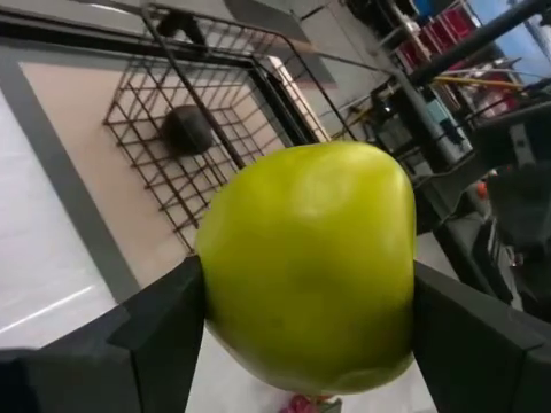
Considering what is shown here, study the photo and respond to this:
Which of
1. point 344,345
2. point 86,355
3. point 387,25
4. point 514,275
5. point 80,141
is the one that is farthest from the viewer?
point 387,25

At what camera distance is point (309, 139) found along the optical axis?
68.0 centimetres

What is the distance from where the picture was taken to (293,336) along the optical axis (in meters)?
0.088

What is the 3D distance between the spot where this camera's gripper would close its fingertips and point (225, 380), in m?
0.257

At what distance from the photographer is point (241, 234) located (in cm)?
9.0

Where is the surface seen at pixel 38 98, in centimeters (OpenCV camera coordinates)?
(-20.9, -9.6, 32.2)

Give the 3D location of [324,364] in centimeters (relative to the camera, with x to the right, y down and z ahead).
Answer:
(1.2, 3.8, 8.8)

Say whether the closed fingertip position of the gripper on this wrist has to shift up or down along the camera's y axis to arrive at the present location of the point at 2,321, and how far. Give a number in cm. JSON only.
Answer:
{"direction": "down", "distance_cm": 5.2}

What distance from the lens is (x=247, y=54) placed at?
65.6cm

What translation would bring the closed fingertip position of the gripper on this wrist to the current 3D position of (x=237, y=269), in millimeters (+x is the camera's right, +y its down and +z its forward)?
(-18, -5, -19)

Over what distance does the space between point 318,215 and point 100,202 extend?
0.925 ft

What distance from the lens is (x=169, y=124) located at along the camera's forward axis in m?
0.392

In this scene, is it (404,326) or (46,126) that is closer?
(404,326)

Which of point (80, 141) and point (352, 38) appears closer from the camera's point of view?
point (80, 141)

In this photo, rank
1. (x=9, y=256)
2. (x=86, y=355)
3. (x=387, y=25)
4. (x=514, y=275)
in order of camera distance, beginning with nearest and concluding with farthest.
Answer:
1. (x=86, y=355)
2. (x=9, y=256)
3. (x=514, y=275)
4. (x=387, y=25)

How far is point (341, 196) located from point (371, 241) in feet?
0.041

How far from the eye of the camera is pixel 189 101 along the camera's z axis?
1.600ft

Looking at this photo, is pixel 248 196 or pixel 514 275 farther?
pixel 514 275

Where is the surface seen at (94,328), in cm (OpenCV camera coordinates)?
(-3.2, 2.2, 6.4)

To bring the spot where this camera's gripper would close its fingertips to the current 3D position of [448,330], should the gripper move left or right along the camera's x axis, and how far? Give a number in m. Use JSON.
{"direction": "right", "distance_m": 0.029}

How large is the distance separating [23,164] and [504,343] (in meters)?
0.329

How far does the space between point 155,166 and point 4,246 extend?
165 mm

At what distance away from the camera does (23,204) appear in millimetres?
270

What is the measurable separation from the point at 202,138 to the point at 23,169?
0.169 m

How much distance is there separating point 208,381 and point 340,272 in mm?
272

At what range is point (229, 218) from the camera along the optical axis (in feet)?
0.308

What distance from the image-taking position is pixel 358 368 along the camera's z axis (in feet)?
0.290
